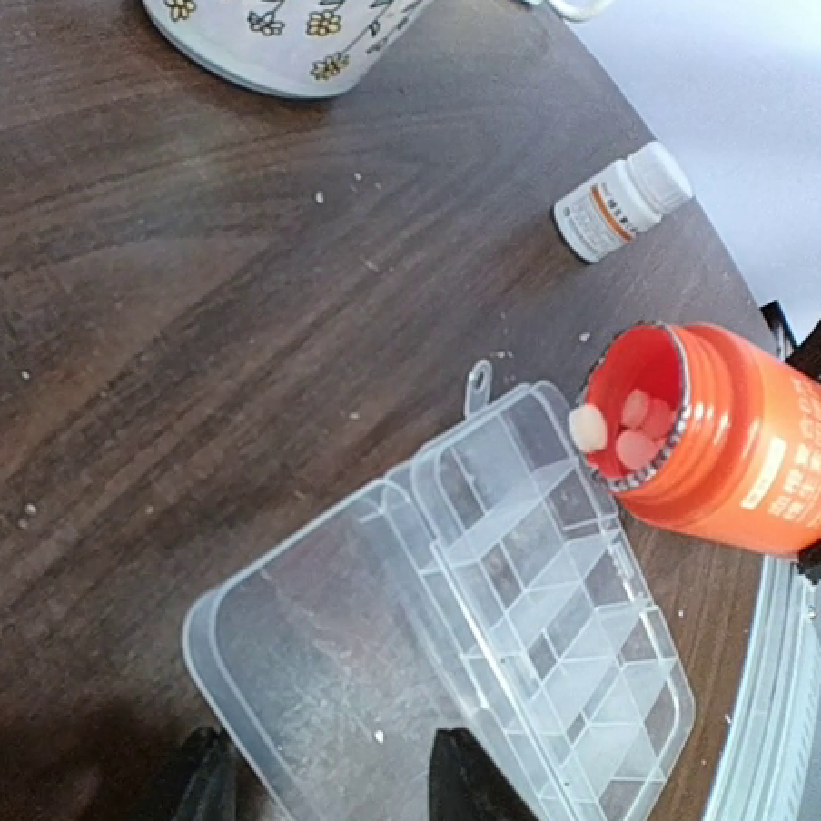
Is the orange bottle located at (769, 460) a place that the small white bottle located at (634, 191) reaches by moving closer to the camera or farther from the camera?
closer
Pretend the robot grabs the pill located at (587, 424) and brings it to the orange bottle located at (769, 460). Does the gripper carry it left or right in the frame?
right
Which sideways direction is toward the small white bottle located at (634, 191) for the gripper, left or right?
right
